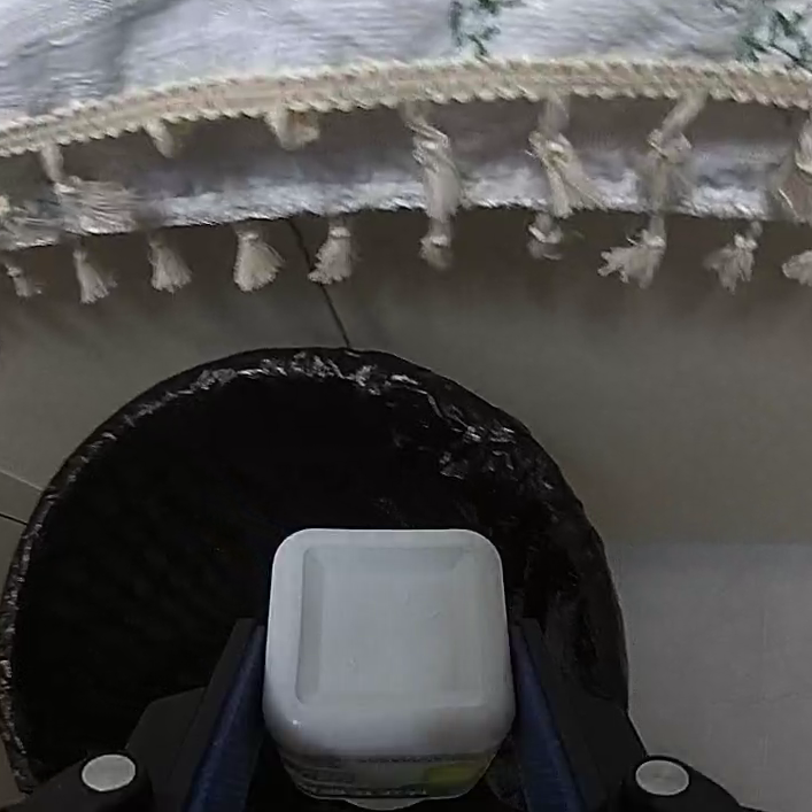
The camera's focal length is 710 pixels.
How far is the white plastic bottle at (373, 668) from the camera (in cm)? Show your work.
True size ≈ 3.9 cm
Opposite edges: (265, 668), (511, 670)
Size in the image = √((511 - 265)² + (670 - 668)²) = 246 px
Depth = focal length · true size / size in the image = 710 · 3.9 / 246 = 11.3 cm
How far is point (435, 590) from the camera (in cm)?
11.5
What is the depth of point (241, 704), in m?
0.097
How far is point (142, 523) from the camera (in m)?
0.359
